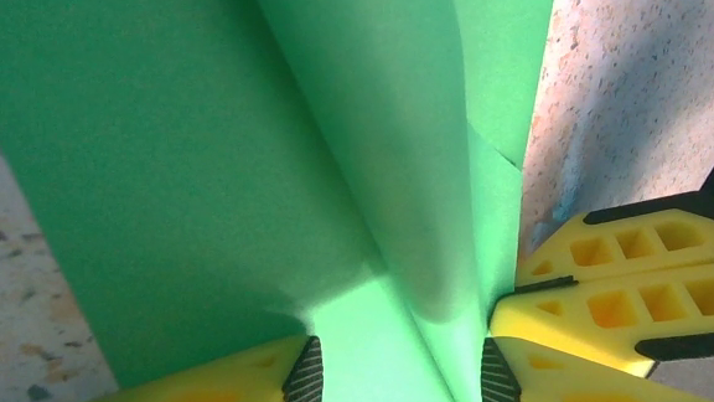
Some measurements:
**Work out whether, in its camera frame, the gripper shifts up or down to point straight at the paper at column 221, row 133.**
up

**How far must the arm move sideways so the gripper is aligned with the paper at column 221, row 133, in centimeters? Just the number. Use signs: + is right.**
-2.4

